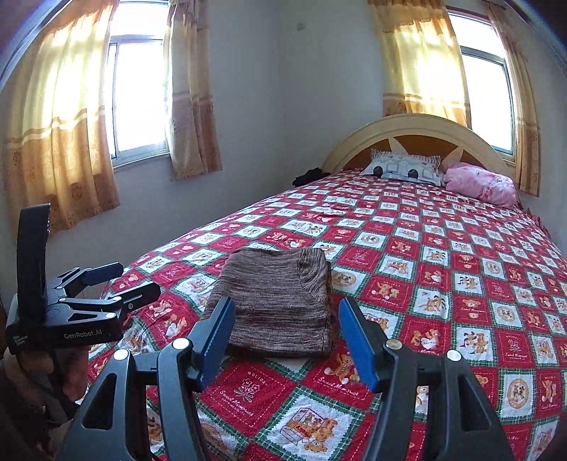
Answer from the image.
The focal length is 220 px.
nearer the camera, pixel <210, 128> or pixel <318, 70>: Pixel <210, 128>
lens-to-pixel <307, 187> distance: 1.3 meters
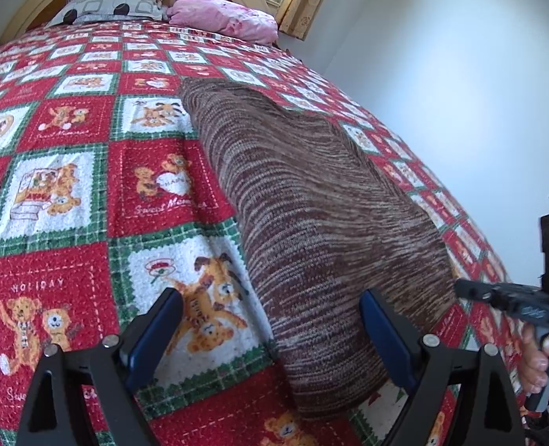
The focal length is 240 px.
nearer the camera, pixel <321, 107> or pixel <158, 325>: Pixel <158, 325>
lens-to-pixel <440, 114> distance: 1.2 meters
